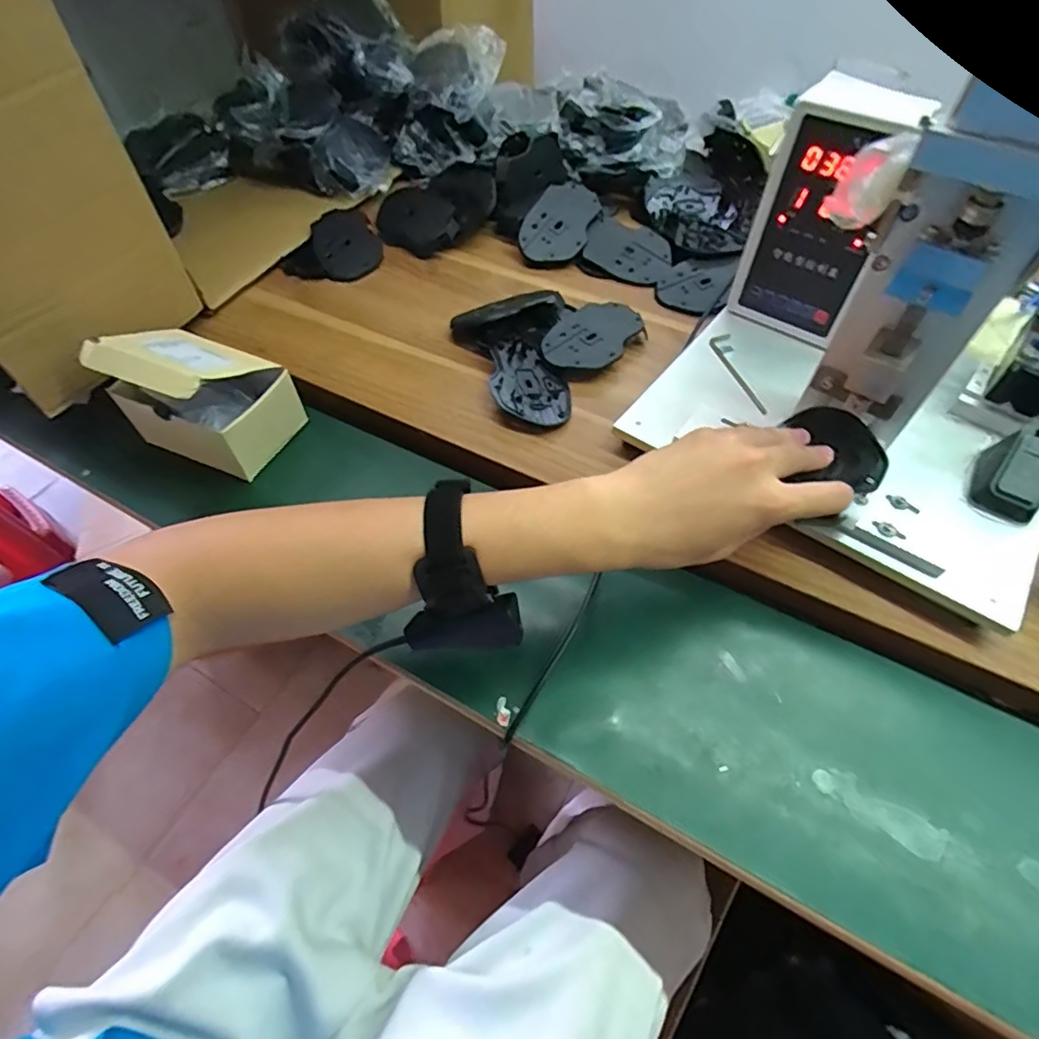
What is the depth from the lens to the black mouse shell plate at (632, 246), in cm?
64.6
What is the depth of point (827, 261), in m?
0.451
